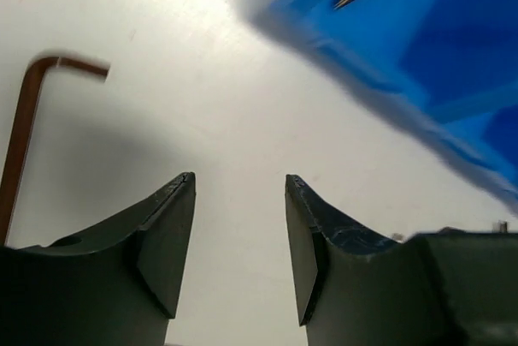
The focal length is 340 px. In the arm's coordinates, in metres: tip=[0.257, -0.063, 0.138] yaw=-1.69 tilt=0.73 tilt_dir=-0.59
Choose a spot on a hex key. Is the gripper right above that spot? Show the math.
Hex key: at (22, 125)
Spot straight below the gripper: (185, 128)
Gap right in the picture ~ -0.108 m
Gap up in the picture ~ 0.010 m
Picture right, in the arm's axes = (cos(yaw), sin(yaw)) = (cos(-1.69), sin(-1.69)) = (-0.119, -0.993)
Picture up, in the arm's axes = (-sin(yaw), cos(yaw)) = (0.993, -0.119)
Move = gap right * picture right + gap up * picture up = -0.108 * (-0.119, -0.993) + 0.010 * (0.993, -0.119) = (0.023, 0.106) m
Goal = tip + move = (0.257, -0.063) + (0.023, 0.106) = (0.280, 0.043) m
Length of the move = sqrt(0.023**2 + 0.106**2) = 0.108 m
Lined up (within 0.02 m)? 0.108 >= 0.02, so no
